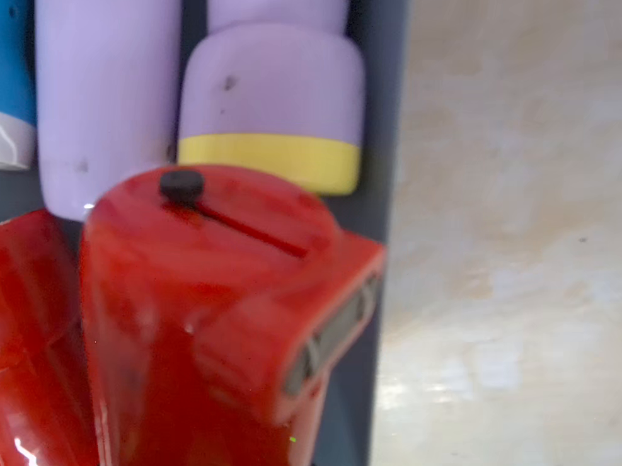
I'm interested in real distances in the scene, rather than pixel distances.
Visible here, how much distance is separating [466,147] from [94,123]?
11.0 centimetres

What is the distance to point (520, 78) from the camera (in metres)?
0.146

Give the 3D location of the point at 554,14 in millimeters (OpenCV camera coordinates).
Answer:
(67, -58, 145)

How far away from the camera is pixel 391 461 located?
0.506 ft

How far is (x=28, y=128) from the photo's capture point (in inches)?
4.10

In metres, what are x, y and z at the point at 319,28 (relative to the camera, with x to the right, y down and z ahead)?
(0.000, -0.044, 0.102)

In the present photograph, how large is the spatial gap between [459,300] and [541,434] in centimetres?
5.0

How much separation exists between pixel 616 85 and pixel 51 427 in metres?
0.184

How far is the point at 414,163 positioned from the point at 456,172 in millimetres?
13

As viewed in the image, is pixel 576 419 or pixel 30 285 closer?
pixel 30 285

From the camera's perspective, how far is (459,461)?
157mm

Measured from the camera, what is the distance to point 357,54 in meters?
0.108

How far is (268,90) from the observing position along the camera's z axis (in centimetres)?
9.7

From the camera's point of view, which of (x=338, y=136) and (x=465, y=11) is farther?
(x=465, y=11)

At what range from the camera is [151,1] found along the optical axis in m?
0.099

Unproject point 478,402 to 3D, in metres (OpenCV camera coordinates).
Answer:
(0.052, 0.052, 0.155)

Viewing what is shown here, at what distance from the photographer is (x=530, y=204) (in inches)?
5.92

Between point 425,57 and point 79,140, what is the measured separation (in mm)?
104

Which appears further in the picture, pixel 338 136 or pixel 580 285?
pixel 580 285

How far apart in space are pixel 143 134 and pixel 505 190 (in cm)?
11.0

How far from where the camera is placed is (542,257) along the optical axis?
0.153 metres
